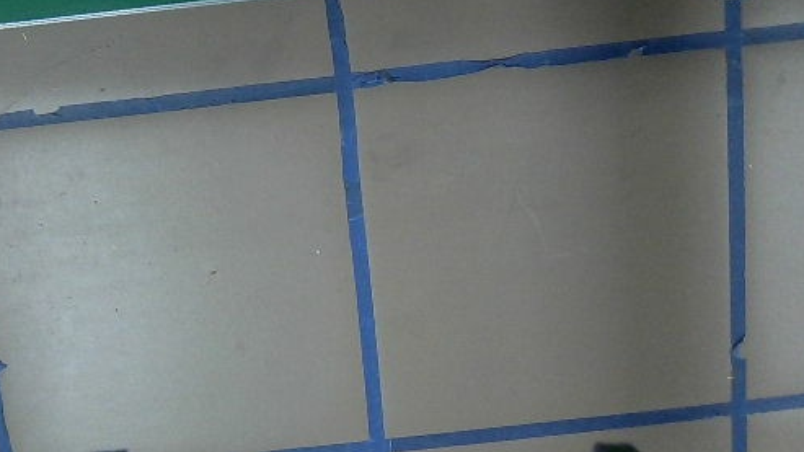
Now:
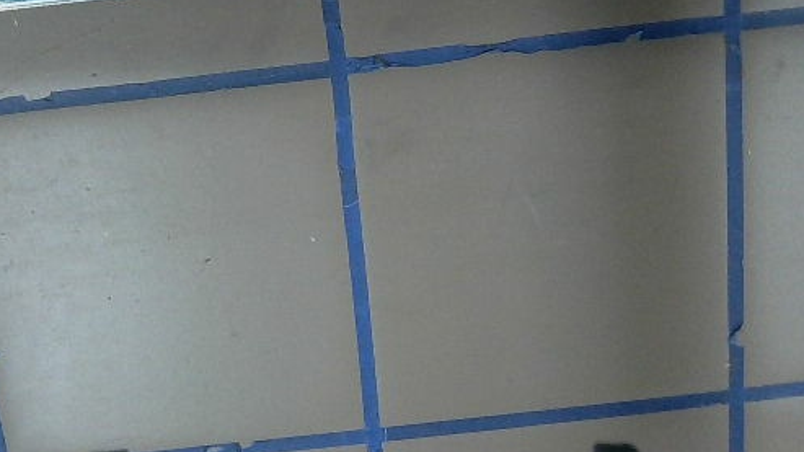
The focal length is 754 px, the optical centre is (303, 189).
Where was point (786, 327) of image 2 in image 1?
[789, 339]
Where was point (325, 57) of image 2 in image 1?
[330, 72]
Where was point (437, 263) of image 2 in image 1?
[441, 276]
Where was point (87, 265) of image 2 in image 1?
[94, 277]
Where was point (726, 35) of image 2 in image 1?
[727, 50]
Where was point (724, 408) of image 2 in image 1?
[727, 420]
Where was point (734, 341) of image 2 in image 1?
[736, 354]
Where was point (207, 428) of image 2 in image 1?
[213, 439]
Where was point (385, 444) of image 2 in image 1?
out of view
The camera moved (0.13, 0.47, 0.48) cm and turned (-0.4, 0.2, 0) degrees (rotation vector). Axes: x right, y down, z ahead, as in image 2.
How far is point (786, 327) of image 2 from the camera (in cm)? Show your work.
Match in image 1: (789, 339)
Lens distortion: small
With the camera's turn undone = (789, 339) rotated by (0.4, -0.2, 0) degrees = (785, 333)
Parallax in y = 333 - 327 = 6 px, too small to triangulate
Depth by eye: about 48.7 cm
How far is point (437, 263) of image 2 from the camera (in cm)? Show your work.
Match in image 1: (441, 276)
Lens distortion: small
With the camera's turn undone = (441, 276) rotated by (0.4, -0.2, 0) degrees = (438, 271)
Parallax in y = 271 - 263 = 8 px, too small to triangulate
Depth by eye: about 47.8 cm
